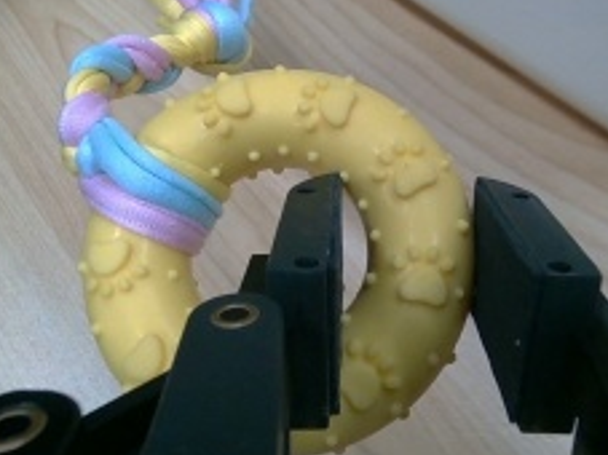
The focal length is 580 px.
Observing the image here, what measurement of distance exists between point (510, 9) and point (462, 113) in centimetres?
4.0

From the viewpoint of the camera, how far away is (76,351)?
186 mm

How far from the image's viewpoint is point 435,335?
91 mm

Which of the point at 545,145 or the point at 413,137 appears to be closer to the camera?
the point at 413,137

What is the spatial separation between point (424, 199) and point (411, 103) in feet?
0.413

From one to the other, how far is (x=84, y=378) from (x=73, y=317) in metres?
0.020

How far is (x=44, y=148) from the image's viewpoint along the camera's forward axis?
22.2 cm

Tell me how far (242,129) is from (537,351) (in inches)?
2.30

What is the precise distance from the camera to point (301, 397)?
3.07 inches

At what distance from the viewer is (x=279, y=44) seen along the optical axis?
0.757ft

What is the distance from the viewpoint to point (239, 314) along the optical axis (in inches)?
2.89

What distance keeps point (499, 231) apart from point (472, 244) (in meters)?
0.012

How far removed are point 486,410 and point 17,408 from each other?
133 millimetres

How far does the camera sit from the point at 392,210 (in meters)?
0.095

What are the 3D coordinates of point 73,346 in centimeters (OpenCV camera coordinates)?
(-7.0, 3.6, 18.7)

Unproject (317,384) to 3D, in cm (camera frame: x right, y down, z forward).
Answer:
(0.2, 2.0, 7.7)

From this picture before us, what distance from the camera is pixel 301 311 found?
0.074 metres

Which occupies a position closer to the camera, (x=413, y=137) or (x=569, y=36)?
(x=413, y=137)

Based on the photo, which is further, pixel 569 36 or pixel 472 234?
pixel 569 36

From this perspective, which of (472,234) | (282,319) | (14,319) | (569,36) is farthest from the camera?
(14,319)

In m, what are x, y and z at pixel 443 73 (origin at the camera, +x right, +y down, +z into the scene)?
(0.053, -0.059, 0.215)

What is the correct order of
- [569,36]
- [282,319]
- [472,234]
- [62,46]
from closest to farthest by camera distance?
1. [282,319]
2. [472,234]
3. [569,36]
4. [62,46]

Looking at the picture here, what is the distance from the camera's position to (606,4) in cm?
15.0
